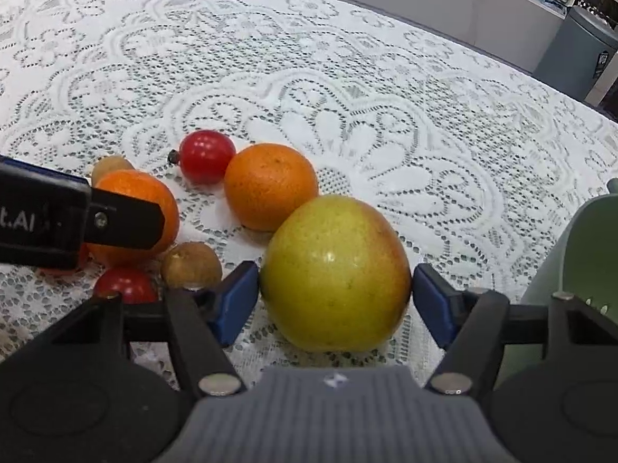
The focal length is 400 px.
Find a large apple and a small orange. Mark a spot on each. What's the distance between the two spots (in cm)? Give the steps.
Large apple: pixel (335, 275), depth: about 12.5 cm
Small orange: pixel (270, 180), depth: about 18.7 cm
Difference in the image plane: about 4.3 cm
Depth difference = 18.7 - 12.5 = 6.2 cm
Straight-line distance = sqrt(difference in the image plane^2 + depth difference^2) = sqrt(4.3^2 + 6.2^2) = 7.5 cm
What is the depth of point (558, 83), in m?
1.39
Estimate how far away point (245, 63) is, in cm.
30.9
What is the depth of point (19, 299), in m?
0.14
